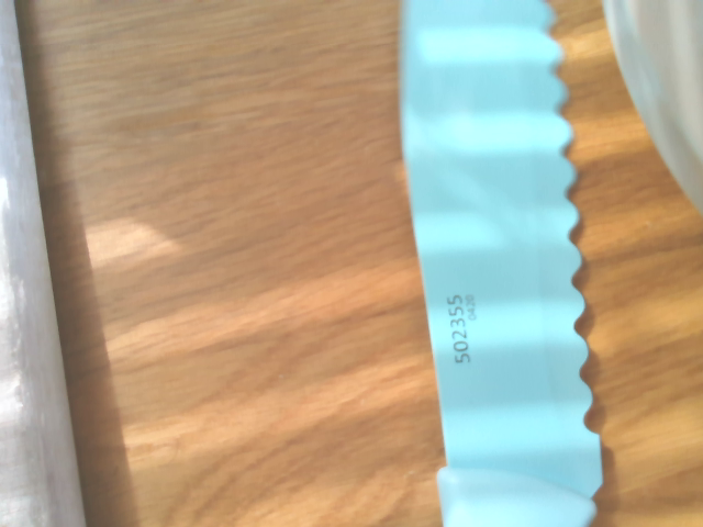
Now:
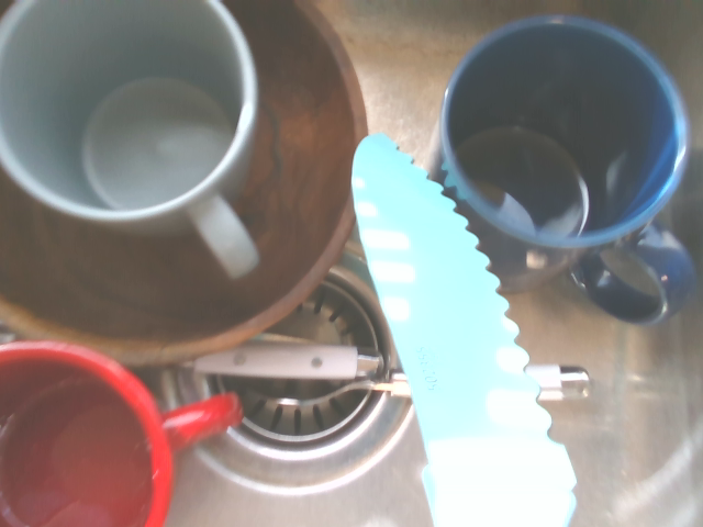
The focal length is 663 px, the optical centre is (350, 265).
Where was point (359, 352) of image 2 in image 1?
out of view
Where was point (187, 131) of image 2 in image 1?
out of view
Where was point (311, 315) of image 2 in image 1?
out of view
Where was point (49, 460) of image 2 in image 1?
out of view
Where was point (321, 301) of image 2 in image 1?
out of view
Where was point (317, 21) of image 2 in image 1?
out of view
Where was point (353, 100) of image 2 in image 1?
out of view
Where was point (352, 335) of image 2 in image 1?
out of view
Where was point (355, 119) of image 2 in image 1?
out of view
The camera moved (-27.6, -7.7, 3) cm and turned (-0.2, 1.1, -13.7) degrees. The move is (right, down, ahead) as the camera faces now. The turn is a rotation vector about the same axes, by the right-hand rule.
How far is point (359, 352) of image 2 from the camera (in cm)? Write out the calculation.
Match in image 1: out of view, so can't triangulate
Depth ≈ 31.3 cm
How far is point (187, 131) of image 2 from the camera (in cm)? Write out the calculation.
Match in image 1: out of view, so can't triangulate
Depth ≈ 29.5 cm
